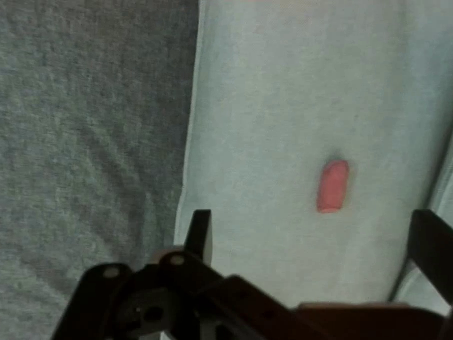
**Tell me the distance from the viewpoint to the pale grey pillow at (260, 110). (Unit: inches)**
approximately 13.1in

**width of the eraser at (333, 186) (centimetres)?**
approximately 2.9cm

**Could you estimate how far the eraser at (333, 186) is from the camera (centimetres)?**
approximately 35.8cm

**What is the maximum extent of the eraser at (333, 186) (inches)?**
approximately 2.2in

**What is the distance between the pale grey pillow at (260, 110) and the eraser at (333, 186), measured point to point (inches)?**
approximately 4.1in

